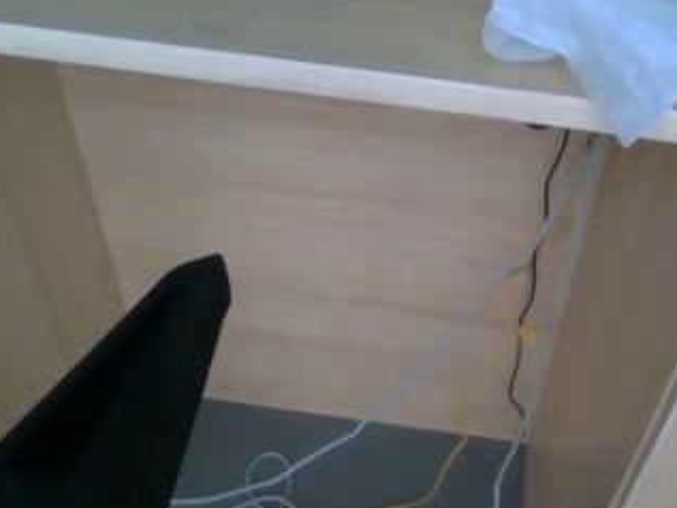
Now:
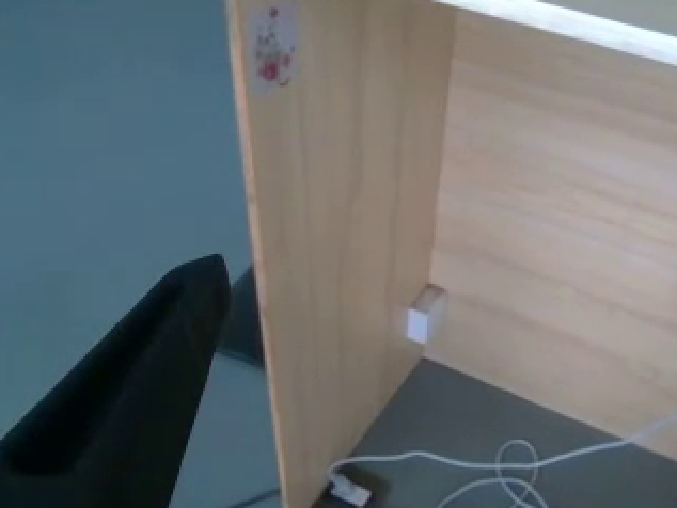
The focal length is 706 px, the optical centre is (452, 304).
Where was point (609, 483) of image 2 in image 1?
[366, 472]
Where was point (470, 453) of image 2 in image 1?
[218, 480]
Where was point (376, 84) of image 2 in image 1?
out of view
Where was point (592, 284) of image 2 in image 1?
[291, 279]
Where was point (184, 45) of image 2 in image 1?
out of view
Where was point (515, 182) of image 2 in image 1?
[174, 190]
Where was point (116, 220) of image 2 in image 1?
out of view
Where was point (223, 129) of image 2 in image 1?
out of view
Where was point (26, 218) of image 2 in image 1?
out of view
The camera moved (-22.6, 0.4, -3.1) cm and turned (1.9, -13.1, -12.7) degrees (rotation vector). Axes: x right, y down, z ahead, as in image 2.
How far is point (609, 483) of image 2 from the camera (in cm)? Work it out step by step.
Match in image 1: (366, 472)
Lens distortion: small
With the camera's turn undone = (366, 472) rotated by (-1.9, 13.1, 12.7) degrees = (489, 490)
Shift in x = 489 - 609 = -120 px
Pixels from centre = 489 - 452 = 37 px
Depth = (focal length * move right - pixels from centre * move ahead) / shift = (706 * (-22.6) - 37 * (-3.1)) / (-120) = (-15955.6 - (-114.7)) / (-120) = -15840.9 / (-120) = 132.0 cm
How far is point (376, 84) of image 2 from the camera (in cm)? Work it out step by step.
Match in image 1: out of view, so can't triangulate
Estimated depth ~ 87.8 cm
